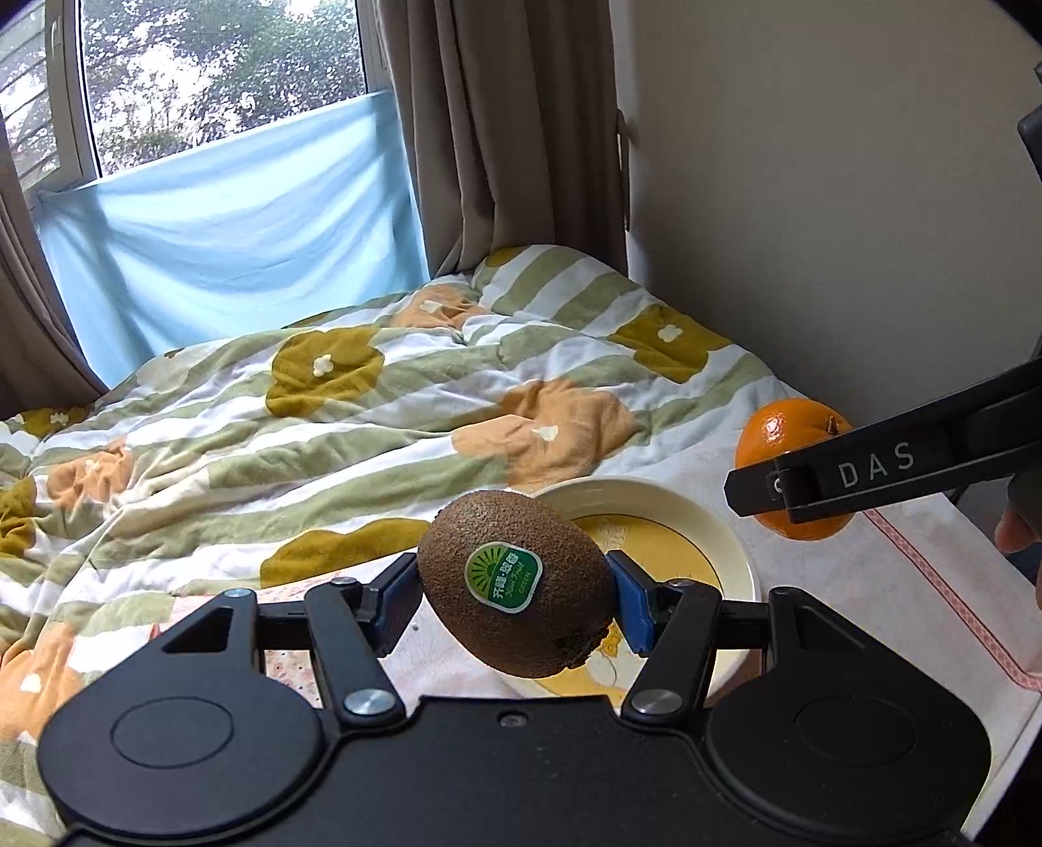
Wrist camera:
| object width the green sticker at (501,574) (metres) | 0.019 |
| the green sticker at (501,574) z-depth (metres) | 0.122 |
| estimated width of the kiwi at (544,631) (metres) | 0.058 |
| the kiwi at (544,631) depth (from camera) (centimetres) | 11.9 |
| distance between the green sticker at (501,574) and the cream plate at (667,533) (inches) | 10.7 |
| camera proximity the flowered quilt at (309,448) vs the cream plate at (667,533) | cream plate |
